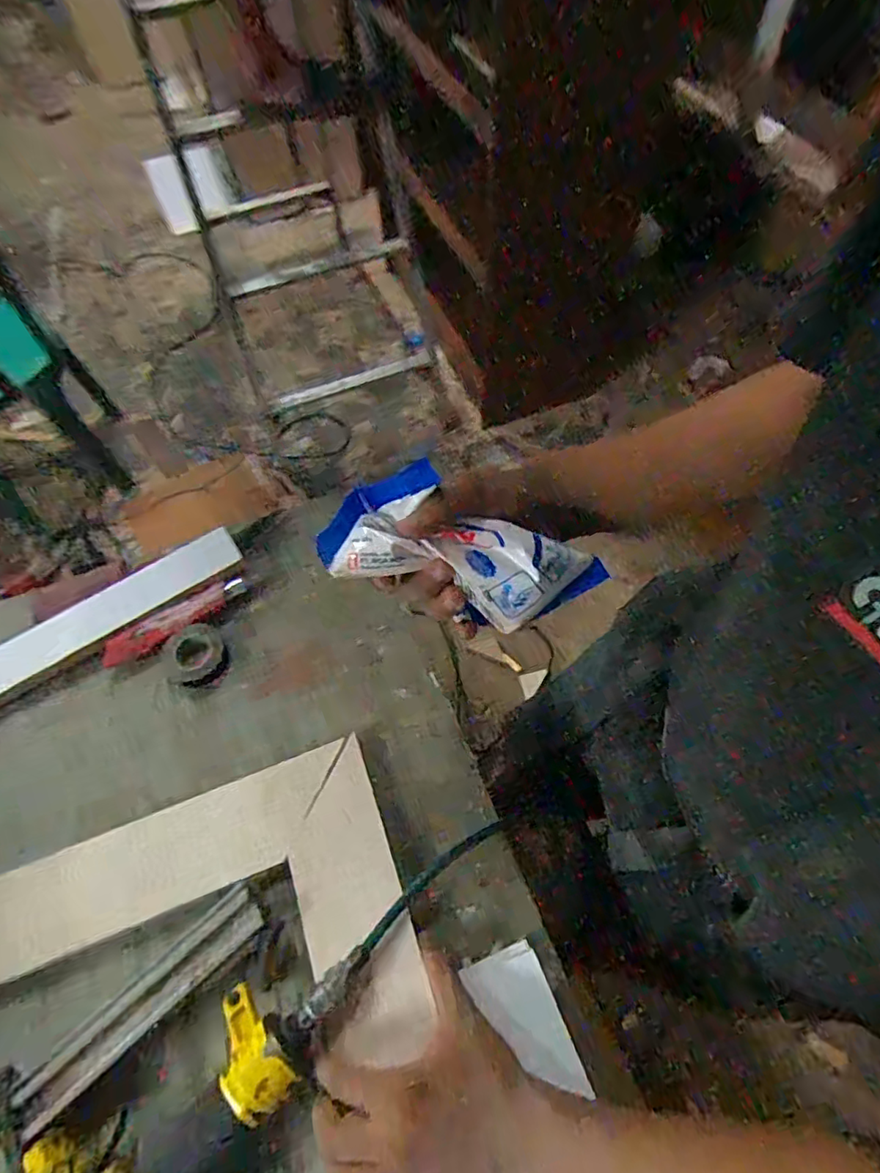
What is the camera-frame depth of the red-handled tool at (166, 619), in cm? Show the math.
Edges: (101, 661), (248, 585)
Real size across the line of sight ≈ 16.6 cm
Size in pixels = √((248 − 101)² + (661 − 585)²) = 165 px
Focal length ≈ 590 px
Depth = focal length × real size / size in pixels = 590 × 16.6 / 165 = 59.4 cm
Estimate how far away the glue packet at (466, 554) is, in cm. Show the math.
Edges: (316, 541), (608, 580)
Real size across the line of sight ≈ 18.5 cm
Size in pixels = √((608 − 316)² + (580 − 541)²) = 295 px
Depth = focal length × real size / size in pixels = 590 × 18.5 / 295 = 37.0 cm
